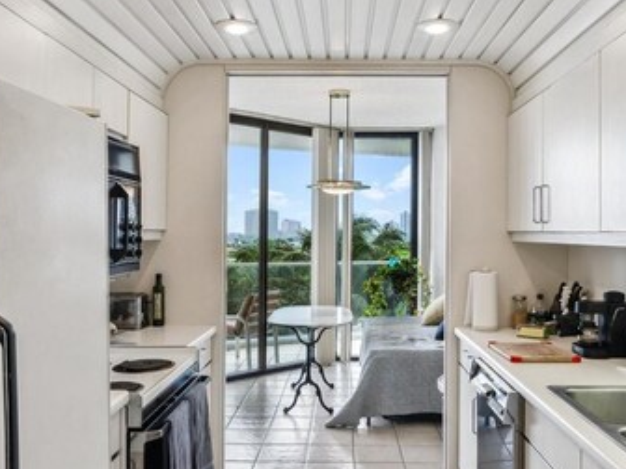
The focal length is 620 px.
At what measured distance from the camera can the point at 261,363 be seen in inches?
249

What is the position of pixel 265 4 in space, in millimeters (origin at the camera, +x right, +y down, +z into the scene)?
(-197, -963, 2574)

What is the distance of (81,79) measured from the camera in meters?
2.53

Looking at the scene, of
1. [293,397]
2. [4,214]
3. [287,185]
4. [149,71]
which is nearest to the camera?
[4,214]

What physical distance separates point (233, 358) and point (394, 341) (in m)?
1.95

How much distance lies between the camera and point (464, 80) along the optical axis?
11.5 feet

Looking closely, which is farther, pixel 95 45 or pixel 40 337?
pixel 95 45

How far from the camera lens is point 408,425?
472 cm

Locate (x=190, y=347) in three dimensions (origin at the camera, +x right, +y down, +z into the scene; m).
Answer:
(-0.56, 0.52, 2.90)

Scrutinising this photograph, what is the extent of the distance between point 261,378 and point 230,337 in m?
0.68

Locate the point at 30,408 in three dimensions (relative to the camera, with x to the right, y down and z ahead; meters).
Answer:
(-0.54, 0.33, 1.21)

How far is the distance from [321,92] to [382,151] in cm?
197

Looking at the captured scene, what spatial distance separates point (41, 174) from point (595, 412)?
1923mm

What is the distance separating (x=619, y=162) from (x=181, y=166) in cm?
235

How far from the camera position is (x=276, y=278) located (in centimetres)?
637

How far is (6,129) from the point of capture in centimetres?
111

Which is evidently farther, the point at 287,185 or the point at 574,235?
the point at 287,185

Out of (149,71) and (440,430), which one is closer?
(149,71)

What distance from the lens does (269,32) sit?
2979 millimetres

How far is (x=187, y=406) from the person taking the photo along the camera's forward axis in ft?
8.17

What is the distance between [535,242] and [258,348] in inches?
143

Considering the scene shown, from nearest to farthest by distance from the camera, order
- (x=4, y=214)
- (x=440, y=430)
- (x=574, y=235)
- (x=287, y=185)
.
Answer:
(x=4, y=214) < (x=574, y=235) < (x=440, y=430) < (x=287, y=185)

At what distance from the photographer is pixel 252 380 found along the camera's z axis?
615cm
